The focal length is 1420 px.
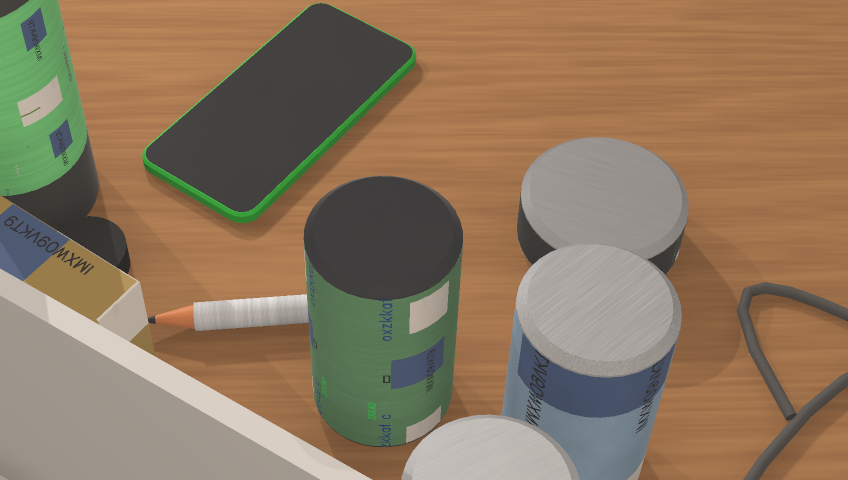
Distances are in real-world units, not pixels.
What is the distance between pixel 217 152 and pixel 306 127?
0.166 ft

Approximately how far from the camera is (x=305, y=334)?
2.299 ft

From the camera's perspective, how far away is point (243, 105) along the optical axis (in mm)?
788

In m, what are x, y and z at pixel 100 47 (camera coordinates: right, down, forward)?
(-0.188, -0.112, 0.826)

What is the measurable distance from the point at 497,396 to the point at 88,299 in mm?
198

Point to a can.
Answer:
(383, 307)

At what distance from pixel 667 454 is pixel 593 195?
13.6 cm

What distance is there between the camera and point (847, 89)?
82.0 centimetres

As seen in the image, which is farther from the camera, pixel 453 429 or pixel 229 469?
pixel 453 429

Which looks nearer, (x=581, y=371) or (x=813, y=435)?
(x=581, y=371)

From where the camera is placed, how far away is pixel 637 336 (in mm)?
555

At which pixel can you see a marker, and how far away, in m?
(237, 313), 0.692 m

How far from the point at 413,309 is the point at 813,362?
23.1cm

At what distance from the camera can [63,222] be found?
0.731 meters

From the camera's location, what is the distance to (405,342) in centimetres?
59.4

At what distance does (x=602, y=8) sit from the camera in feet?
2.816

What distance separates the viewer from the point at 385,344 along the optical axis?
0.593 metres

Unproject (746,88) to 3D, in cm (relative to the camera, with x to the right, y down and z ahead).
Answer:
(18.5, -8.7, 81.8)

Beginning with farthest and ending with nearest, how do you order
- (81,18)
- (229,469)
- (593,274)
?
(81,18)
(593,274)
(229,469)
